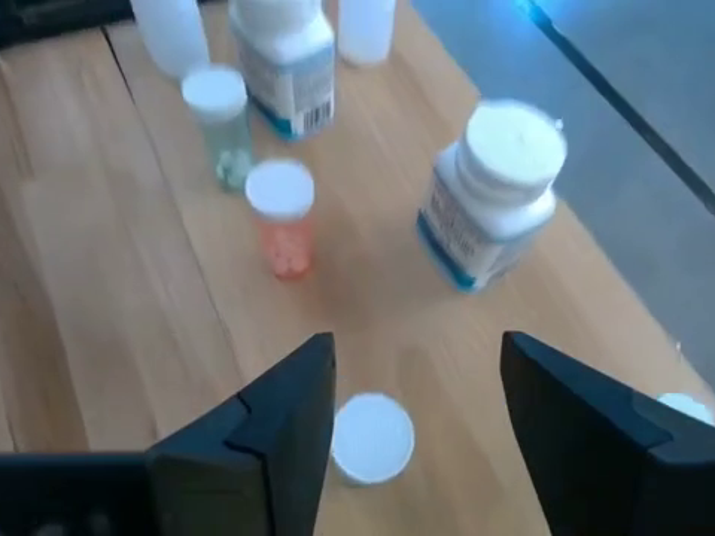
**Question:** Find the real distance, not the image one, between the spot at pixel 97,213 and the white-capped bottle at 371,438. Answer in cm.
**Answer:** The distance of the spot at pixel 97,213 from the white-capped bottle at 371,438 is about 36.3 centimeters.

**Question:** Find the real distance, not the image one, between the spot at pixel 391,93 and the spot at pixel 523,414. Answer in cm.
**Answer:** The distance of the spot at pixel 391,93 from the spot at pixel 523,414 is about 24.9 centimeters.

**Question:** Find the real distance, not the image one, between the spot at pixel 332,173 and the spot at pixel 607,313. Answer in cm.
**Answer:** The distance of the spot at pixel 332,173 from the spot at pixel 607,313 is about 16.4 centimeters.

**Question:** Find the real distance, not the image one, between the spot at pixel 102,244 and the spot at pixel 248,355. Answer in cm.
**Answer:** The distance of the spot at pixel 102,244 from the spot at pixel 248,355 is about 24.9 centimeters.

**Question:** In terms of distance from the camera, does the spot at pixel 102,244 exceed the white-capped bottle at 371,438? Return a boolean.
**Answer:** True

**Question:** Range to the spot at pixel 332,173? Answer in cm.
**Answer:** The depth of the spot at pixel 332,173 is 26.9 centimeters.

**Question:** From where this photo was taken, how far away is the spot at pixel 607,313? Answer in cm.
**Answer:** The spot at pixel 607,313 is at a depth of 24.2 centimeters.

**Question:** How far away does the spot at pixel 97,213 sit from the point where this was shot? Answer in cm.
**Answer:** The depth at the spot at pixel 97,213 is 41.6 centimeters.

